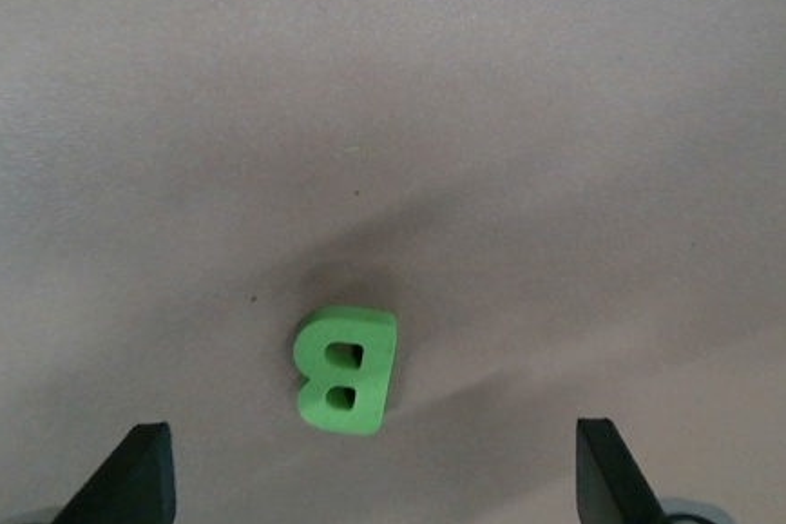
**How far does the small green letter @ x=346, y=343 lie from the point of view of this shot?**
17.8 cm

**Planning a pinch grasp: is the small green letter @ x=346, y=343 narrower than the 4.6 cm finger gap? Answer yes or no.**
yes

